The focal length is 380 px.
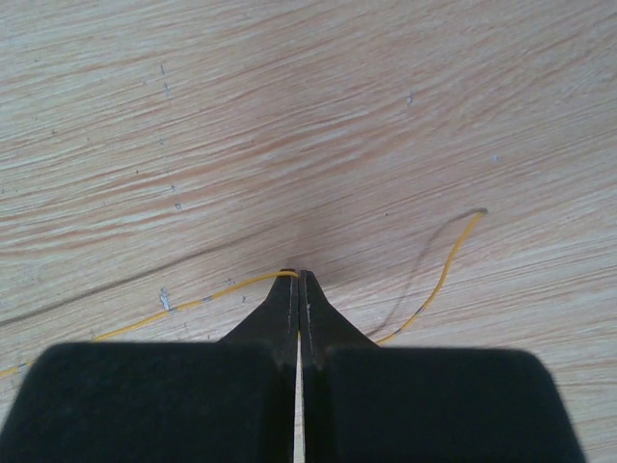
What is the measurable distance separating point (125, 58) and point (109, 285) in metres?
0.087

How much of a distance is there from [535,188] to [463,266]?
0.042 meters

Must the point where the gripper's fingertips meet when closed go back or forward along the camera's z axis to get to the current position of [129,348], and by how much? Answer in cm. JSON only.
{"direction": "back", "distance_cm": 11.6}

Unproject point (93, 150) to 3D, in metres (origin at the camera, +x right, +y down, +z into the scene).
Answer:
(-0.076, -0.029, 0.142)

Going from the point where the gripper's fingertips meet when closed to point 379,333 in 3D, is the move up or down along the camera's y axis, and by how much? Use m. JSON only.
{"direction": "down", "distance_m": 0.028}

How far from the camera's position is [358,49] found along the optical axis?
135mm

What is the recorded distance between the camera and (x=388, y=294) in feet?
0.517

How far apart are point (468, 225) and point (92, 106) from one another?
0.495 feet

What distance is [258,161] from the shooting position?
144 mm

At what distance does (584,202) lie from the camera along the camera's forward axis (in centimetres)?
15.0

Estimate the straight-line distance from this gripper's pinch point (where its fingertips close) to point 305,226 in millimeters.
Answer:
20

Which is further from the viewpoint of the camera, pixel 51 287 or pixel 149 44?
pixel 51 287

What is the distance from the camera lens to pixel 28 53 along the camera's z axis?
13.4 cm

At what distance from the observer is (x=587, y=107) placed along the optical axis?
0.141 meters

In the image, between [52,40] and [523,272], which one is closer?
[52,40]

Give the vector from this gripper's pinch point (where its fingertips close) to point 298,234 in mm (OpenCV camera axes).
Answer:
(6, -15, 2)

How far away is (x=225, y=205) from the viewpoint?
148mm

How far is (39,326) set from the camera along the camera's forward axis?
0.519 feet

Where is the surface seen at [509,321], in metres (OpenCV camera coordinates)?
(0.094, 0.042, 0.162)

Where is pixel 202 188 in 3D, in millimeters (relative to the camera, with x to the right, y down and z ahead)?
(-37, -15, 146)

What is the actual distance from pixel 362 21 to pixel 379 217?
0.072 metres

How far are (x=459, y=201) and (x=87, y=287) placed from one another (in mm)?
155

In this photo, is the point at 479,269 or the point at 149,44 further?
the point at 479,269

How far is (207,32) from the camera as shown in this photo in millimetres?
133
